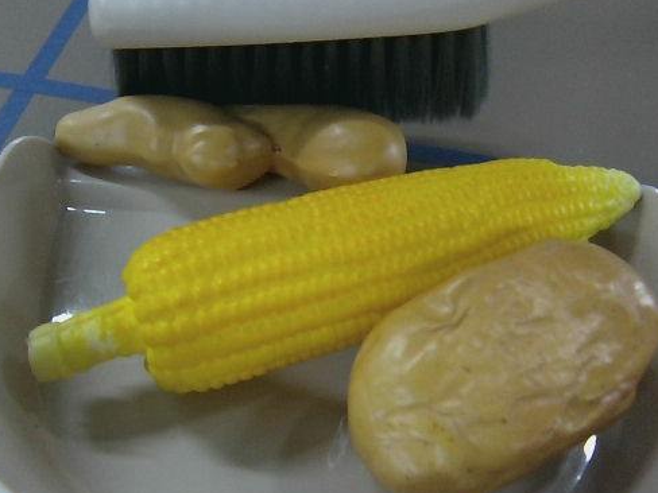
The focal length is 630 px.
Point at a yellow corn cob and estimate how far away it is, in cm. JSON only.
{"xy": [251, 291], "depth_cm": 17.2}
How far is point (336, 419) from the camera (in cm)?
20.1
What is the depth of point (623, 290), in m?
0.165
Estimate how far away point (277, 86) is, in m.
0.242
